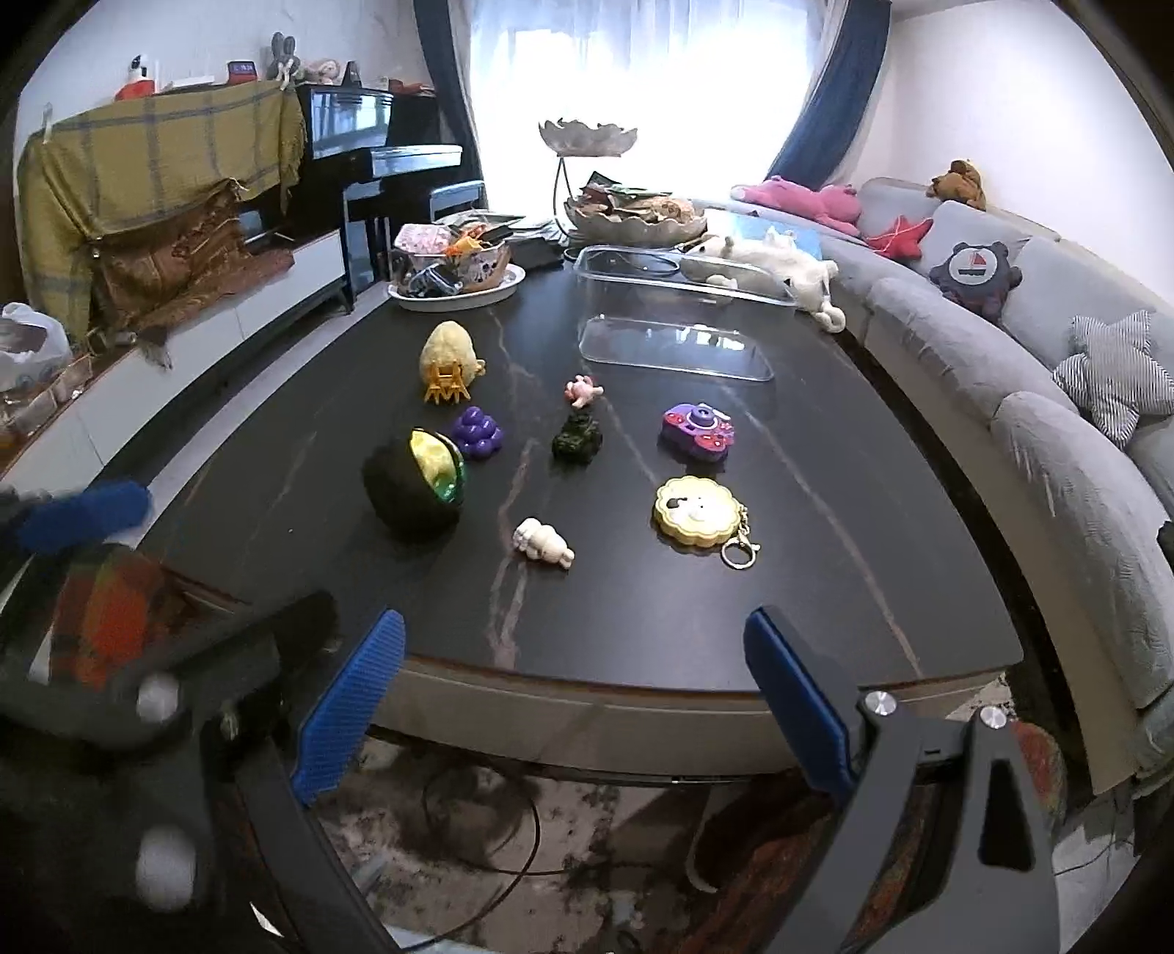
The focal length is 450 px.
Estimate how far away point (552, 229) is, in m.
0.91
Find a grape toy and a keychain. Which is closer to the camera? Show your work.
Grape toy: at (477, 432), depth ≈ 31.9 cm
Keychain: at (696, 509), depth ≈ 27.8 cm
Compare the depths: 27.8 < 31.9
Closer to the camera: keychain
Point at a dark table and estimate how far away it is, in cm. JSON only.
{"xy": [845, 586], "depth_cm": 24.5}
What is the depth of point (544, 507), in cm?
29.3
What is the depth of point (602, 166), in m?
2.36
